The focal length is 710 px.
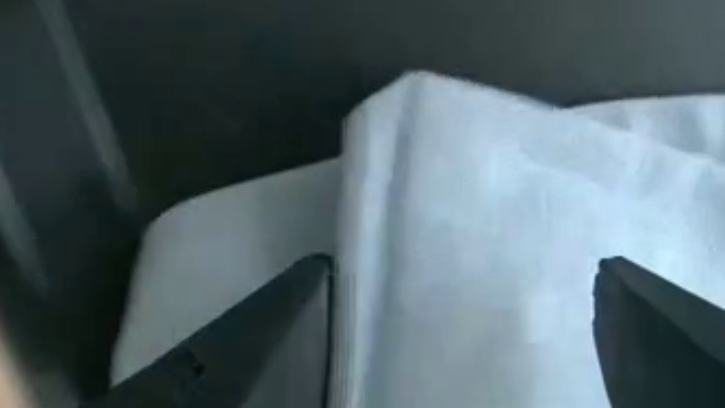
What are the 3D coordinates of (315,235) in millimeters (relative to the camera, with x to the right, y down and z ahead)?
(-8, 6, 132)

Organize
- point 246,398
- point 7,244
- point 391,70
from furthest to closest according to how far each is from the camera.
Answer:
point 391,70
point 7,244
point 246,398

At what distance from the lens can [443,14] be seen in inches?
5.26

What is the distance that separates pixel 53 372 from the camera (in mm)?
119

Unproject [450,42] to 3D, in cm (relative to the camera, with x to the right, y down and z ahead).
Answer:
(1.7, -3.1, 13.5)

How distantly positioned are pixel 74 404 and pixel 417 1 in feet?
0.303

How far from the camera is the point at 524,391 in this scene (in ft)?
0.437

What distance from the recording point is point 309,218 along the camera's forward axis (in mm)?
132

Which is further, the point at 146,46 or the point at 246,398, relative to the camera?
the point at 146,46

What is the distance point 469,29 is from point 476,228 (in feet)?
0.127

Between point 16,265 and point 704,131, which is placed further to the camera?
point 704,131

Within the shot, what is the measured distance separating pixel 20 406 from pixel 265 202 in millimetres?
62

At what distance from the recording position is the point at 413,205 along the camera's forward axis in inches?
4.98

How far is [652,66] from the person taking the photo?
142 mm

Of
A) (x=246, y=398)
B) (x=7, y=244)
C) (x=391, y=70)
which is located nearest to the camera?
(x=246, y=398)

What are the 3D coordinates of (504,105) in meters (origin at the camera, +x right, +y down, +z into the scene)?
(0.026, -0.018, 0.129)

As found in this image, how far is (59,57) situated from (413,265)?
72 millimetres

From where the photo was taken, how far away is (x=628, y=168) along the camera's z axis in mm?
135

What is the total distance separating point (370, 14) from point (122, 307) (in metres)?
0.070

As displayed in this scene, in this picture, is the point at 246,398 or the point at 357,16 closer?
the point at 246,398

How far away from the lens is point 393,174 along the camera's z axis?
12.6 cm

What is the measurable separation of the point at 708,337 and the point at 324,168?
0.246 ft

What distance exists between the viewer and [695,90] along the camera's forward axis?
0.473 ft
